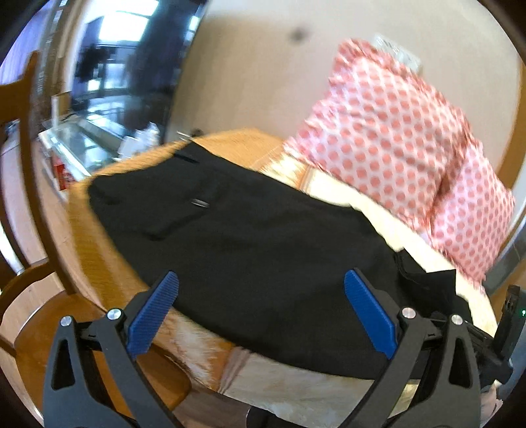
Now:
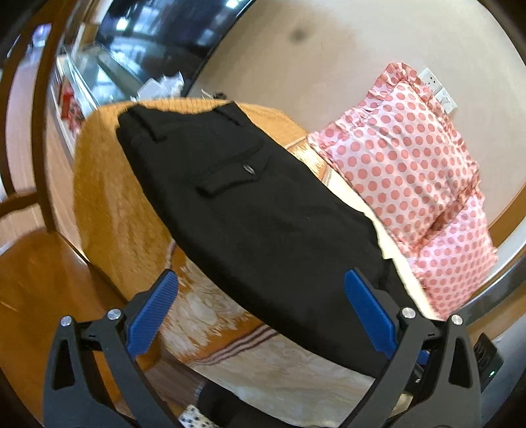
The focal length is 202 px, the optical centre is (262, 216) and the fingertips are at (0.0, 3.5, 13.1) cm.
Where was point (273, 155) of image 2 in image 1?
[228, 180]
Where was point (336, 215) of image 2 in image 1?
[312, 217]
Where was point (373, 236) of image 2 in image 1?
[368, 225]
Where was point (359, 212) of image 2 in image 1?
[342, 207]
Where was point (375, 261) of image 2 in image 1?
[380, 251]
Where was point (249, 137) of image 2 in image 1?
[202, 172]
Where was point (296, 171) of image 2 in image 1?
[257, 187]
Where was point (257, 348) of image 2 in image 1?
[246, 366]
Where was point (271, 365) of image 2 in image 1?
[269, 380]
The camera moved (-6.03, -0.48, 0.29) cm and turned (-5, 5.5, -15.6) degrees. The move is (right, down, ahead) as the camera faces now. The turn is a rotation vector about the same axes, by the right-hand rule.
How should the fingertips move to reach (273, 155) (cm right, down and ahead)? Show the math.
Same point in image 1: (228, 180)
Lens distortion: small
Corrected for the turn = (228, 180) rotated by (5, -5.5, 15.6) degrees = (221, 150)
Parallax in x = 221 - 273 = -52 px
Pixels from centre = 221 - 262 = -41 px
Depth = (focal length * move right - pixels from centre * move ahead) / parallax = (202 * (-6.03) - (-41) * 0.29) / (-52) = (-1218.06 - (-11.89)) / (-52) = -1206.17 / (-52) = 23.2 cm
Right of the camera ≈ 1.3 cm
Down from the camera ≈ -7.2 cm
From the fingertips = (right, down, depth) - fingertips = (1.3, -7.2, 23.2) - (0.0, 3.5, 13.1) = (1.3, -10.7, 10.1) cm
Is that point where the fingertips would close? no
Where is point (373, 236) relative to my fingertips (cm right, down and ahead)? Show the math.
Same point in image 1: (368, 225)
Lens distortion: too large to triangulate
Depth by eye ≈ 31.3 cm
Right of the camera ≈ 19.5 cm
Down from the camera ≈ 3.5 cm
From the fingertips = (right, down, depth) - fingertips = (19.5, 3.5, 31.3) - (0.0, 3.5, 13.1) = (19.5, 0.0, 18.2) cm
Is that point where the fingertips would close? no
